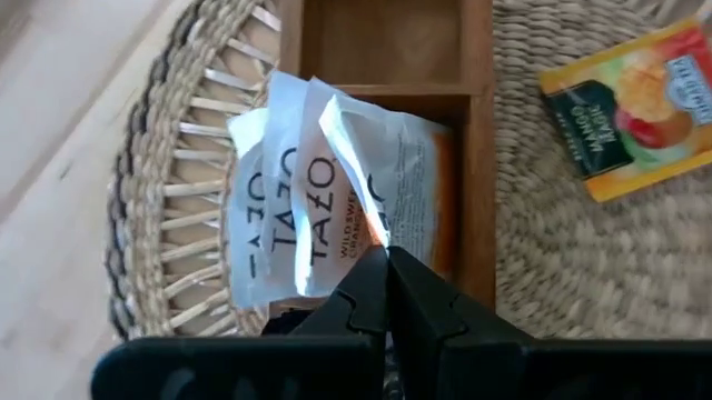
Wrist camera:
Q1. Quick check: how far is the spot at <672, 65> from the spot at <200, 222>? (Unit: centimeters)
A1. 23.8 centimeters

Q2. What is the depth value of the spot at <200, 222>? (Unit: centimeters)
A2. 18.7 centimeters

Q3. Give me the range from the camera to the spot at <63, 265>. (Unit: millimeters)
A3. 198 millimeters

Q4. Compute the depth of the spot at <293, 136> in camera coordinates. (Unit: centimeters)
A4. 10.9 centimeters

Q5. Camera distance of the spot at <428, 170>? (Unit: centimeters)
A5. 12.8 centimeters

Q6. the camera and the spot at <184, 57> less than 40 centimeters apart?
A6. yes

